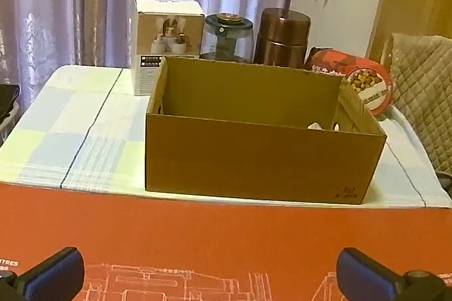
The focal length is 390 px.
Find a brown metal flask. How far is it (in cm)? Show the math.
Position in the image: (282, 36)
Opposite edges: (257, 34), (308, 42)
Apparent span = √((308 - 257)² + (42 - 34)²) = 52 px
Actual span ≈ 10.9 cm
Depth = focal length · actual span / apparent span = 390 · 10.9 / 52 = 81.8 cm
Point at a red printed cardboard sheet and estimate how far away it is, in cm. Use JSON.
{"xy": [221, 232], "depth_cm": 50.7}
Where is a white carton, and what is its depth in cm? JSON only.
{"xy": [166, 44], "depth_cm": 74.7}
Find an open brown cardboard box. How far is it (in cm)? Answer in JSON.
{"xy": [263, 159], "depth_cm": 52.4}
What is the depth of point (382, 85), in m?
0.79
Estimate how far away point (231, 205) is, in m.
0.56
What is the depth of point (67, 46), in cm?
166.2
